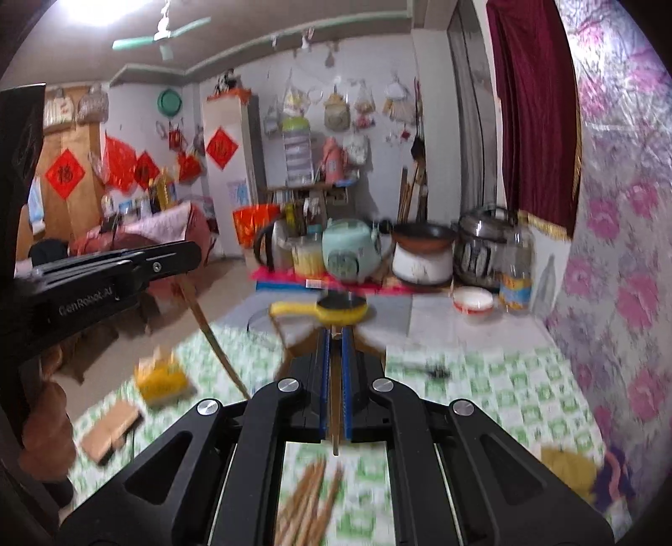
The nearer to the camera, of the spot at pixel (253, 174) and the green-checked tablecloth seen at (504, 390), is the green-checked tablecloth seen at (504, 390).
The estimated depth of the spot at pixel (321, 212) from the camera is 2.10 m.
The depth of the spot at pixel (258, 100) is 2.22 m.
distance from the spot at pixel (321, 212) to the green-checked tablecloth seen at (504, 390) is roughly 1.91 m
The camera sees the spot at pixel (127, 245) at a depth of 1.18 m.
